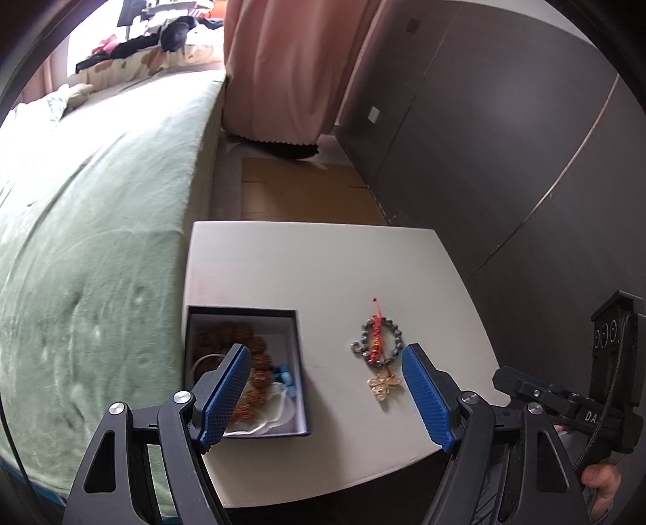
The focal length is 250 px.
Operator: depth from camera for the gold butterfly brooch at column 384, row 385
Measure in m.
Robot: ~0.263 meters
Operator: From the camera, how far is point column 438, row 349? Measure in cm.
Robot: ~31.2 centimeters
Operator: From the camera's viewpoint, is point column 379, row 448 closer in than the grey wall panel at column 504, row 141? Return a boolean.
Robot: true
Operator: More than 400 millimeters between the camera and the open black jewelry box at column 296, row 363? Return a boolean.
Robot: false
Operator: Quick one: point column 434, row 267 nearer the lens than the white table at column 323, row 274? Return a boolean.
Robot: false
